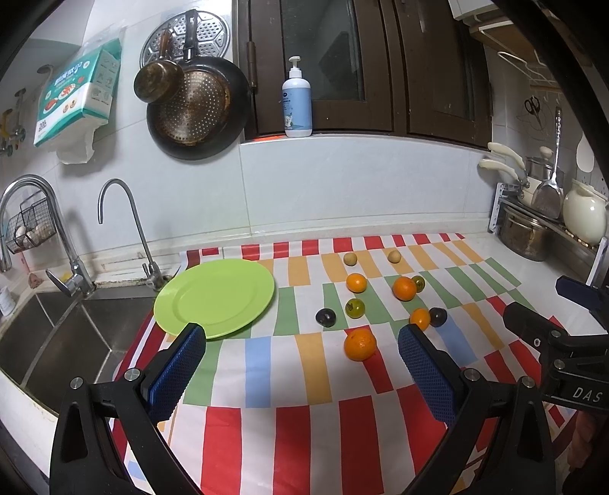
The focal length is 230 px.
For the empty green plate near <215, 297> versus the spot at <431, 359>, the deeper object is the empty green plate near <215, 297>.
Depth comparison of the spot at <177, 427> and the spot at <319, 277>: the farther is the spot at <319, 277>.
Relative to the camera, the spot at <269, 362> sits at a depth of 0.272 m.
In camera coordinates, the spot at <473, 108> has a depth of 0.459 m.
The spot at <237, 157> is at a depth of 0.438 m.
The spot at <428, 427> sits 0.169 m from the camera.
